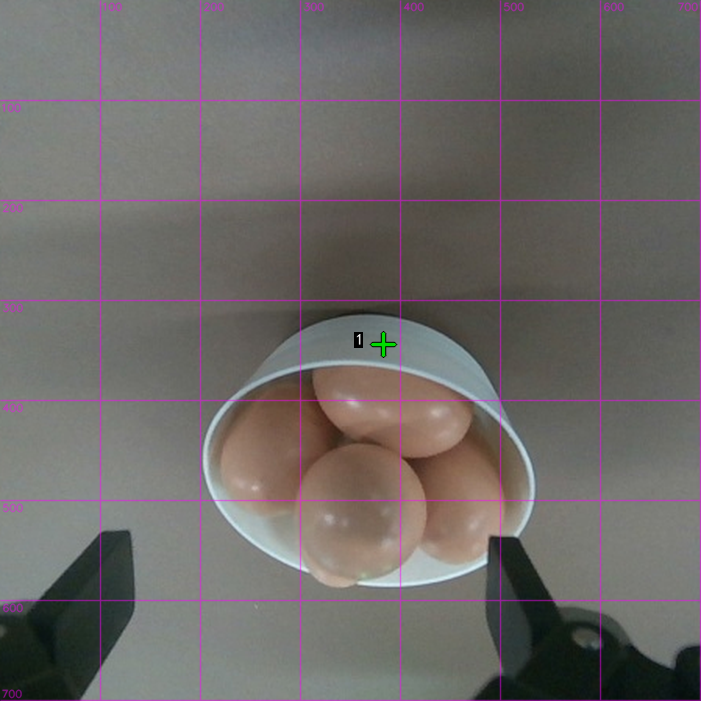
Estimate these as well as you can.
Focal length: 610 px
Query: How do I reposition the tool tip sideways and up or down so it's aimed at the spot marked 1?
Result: 2.0 cm right and 5.0 cm up.
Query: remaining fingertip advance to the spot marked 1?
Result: 3.9 cm.
